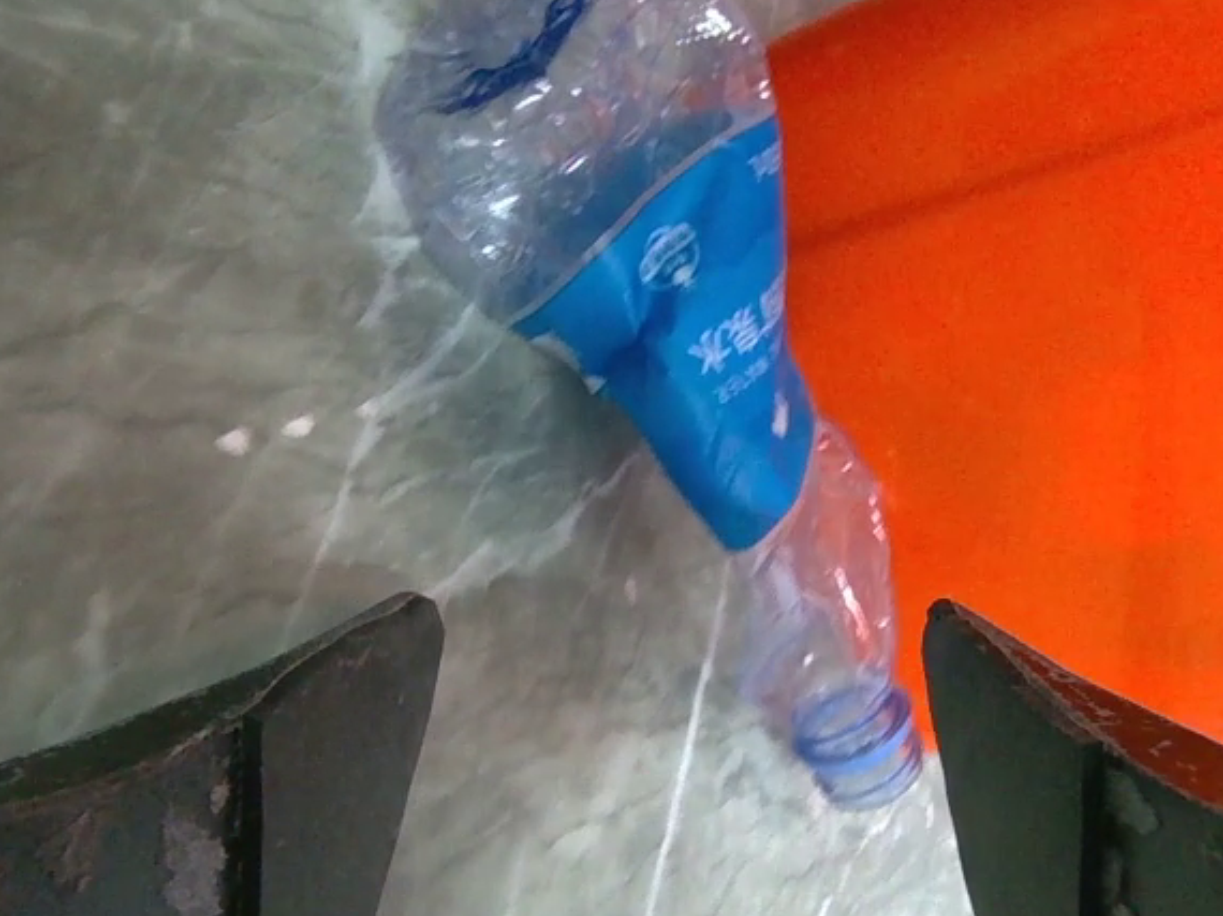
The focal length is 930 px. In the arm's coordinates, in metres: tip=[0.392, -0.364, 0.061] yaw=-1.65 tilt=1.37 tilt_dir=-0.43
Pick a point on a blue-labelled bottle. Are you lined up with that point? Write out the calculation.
Blue-labelled bottle: pixel (576, 108)
Where the gripper would land if lowered vertically: (486, 631)
Gap right in the image ~ -0.028 m, after correcting for the viewing angle (in raw pixels, the point is right of the landing spot)
Gap up in the image ~ 0.079 m
Image right, in the arm's axes = (cos(yaw), sin(yaw)) = (cos(-1.65), sin(-1.65)) = (-0.079, -0.997)
Image up, in the arm's axes = (-sin(yaw), cos(yaw)) = (0.997, -0.079)
Move = gap right * image right + gap up * image up = -0.028 * (-0.079, -0.997) + 0.079 * (0.997, -0.079) = (0.081, 0.022) m
New position = tip + move = (0.392, -0.364) + (0.081, 0.022) = (0.473, -0.342) m
Distance to move = sqrt(0.081**2 + 0.022**2) = 0.084 m
Lined up (within 0.02 m)? 0.084 >= 0.02, so no
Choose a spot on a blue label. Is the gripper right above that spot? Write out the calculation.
Blue label: pixel (664, 322)
Where the gripper would land if lowered vertically: (486, 631)
Gap right in the image ~ -0.005 m, after correcting for the viewing angle (in raw pixels, the point is right of the landing spot)
Gap up in the image ~ 0.050 m
Image right, in the arm's axes = (cos(yaw), sin(yaw)) = (cos(-1.65), sin(-1.65)) = (-0.079, -0.997)
Image up, in the arm's axes = (-sin(yaw), cos(yaw)) = (0.997, -0.079)
Move = gap right * image right + gap up * image up = -0.005 * (-0.079, -0.997) + 0.050 * (0.997, -0.079) = (0.050, 0.001) m
New position = tip + move = (0.392, -0.364) + (0.050, 0.001) = (0.442, -0.363) m
Distance to move = sqrt(0.050**2 + 0.001**2) = 0.050 m
Lined up (within 0.02 m)? 0.050 >= 0.02, so no
